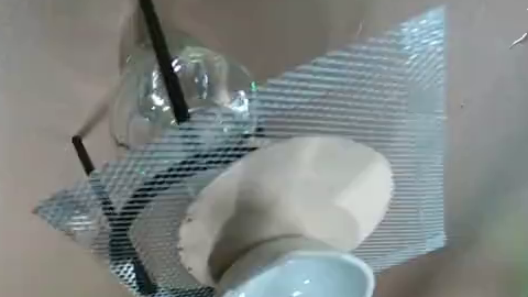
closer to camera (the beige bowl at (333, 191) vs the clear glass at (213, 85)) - the beige bowl
